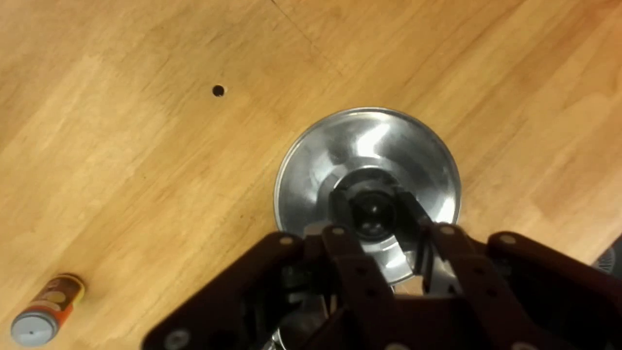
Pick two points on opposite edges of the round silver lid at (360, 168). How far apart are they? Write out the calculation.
Physical size ≈ 8.9 cm
Edge pixels: (277, 176), (453, 161)
Size in the image = √((453 - 277)² + (176 - 161)²) = 177 px
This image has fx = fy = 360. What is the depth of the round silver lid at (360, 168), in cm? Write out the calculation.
Depth = focal length × physical size / size in the image = 360 × 8.9 / 177 = 18.1 cm
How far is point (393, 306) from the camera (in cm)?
8.1
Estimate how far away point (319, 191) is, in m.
0.180
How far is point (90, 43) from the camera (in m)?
0.257
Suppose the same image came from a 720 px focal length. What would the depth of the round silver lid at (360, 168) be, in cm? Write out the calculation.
Depth = focal length × physical size / size in the image = 720 × 8.9 / 177 = 36.2 cm
